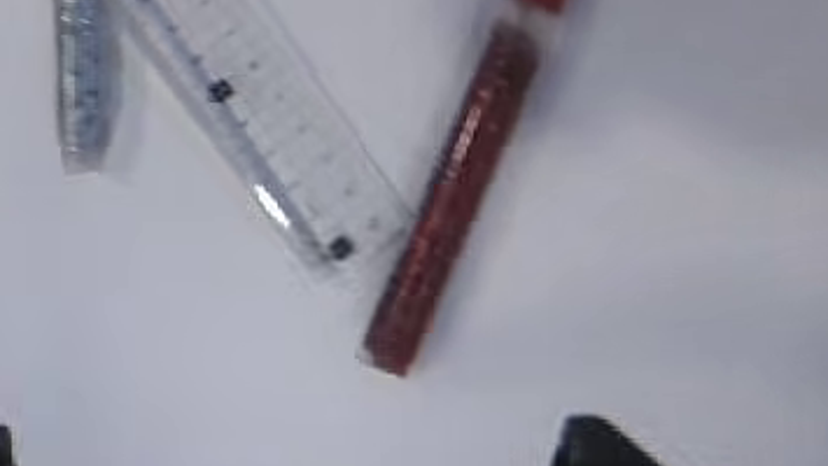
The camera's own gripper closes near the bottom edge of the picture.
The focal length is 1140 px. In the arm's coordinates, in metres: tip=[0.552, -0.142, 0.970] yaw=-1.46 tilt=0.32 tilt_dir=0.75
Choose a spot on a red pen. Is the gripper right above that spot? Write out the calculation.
Red pen: at (472, 154)
Going straight down, the gripper lands at: (399, 196)
Gap right in the picture ~ 0.017 m
Gap up in the picture ~ 0.012 m
Picture right, in the arm's axes = (cos(yaw), sin(yaw)) = (cos(-1.46), sin(-1.46)) = (0.111, -0.994)
Picture up, in the arm's axes = (-sin(yaw), cos(yaw)) = (0.994, 0.111)
Move = gap right * picture right + gap up * picture up = 0.017 * (0.111, -0.994) + 0.012 * (0.994, 0.111) = (0.014, -0.016) m
Target = tip + move = (0.552, -0.142) + (0.014, -0.016) = (0.566, -0.158) m
Length of the move = sqrt(0.014**2 + (-0.016)**2) = 0.021 m
Lined up (within 0.02 m)? 0.021 >= 0.02, so no
